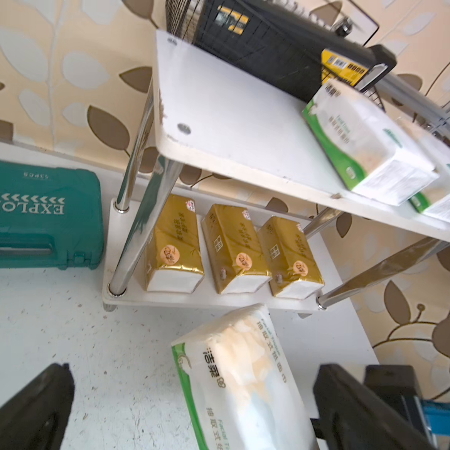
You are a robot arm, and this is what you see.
### Looking at this frame, how far are the fingertips from the soft white pack located at <243, 400>?
11.2 cm

### Shift needed to aim at the chrome leg located at <166, 171>, excluding any forward motion?
left 2.5 cm, then up 3.0 cm

### how far ahead along the gripper direction is the chrome leg located at <166, 171>
16.0 cm

### Is 90 cm more than the distance from the fingertips to the green tool case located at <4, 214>? (yes/no)
yes

